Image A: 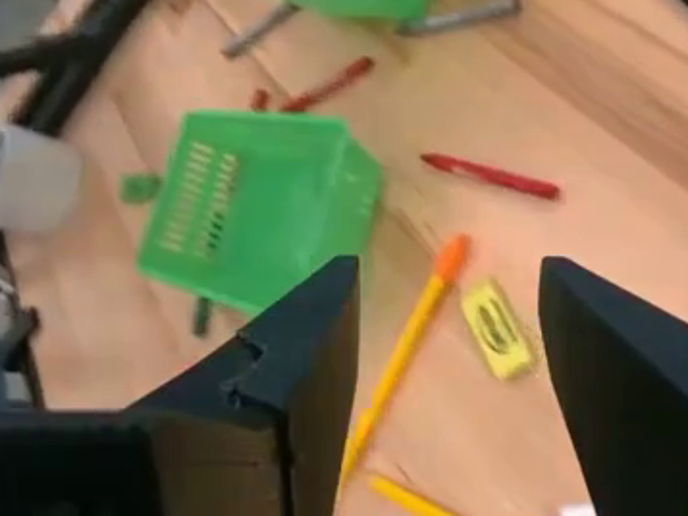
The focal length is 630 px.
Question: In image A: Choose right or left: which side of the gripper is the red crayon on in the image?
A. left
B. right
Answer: B

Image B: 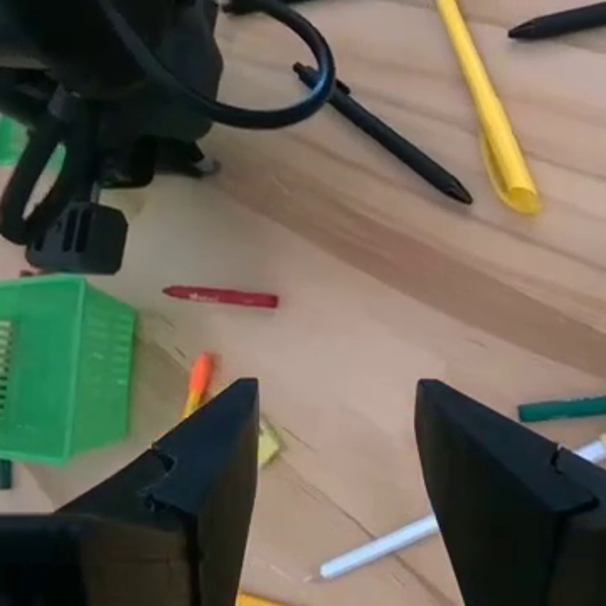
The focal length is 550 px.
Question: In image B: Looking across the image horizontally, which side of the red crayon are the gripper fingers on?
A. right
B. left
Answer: A

